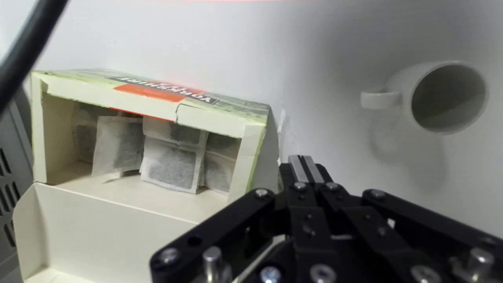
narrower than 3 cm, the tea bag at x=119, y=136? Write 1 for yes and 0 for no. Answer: 0
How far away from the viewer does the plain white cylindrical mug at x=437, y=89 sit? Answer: The camera is 33.6 cm from the plain white cylindrical mug at x=437, y=89.
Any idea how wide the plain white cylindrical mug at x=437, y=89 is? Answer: roughly 6.6 cm
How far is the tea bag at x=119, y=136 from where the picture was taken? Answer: The tea bag at x=119, y=136 sits about 35.6 cm away.
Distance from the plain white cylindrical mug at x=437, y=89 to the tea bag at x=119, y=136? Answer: Looks like 38.4 cm.
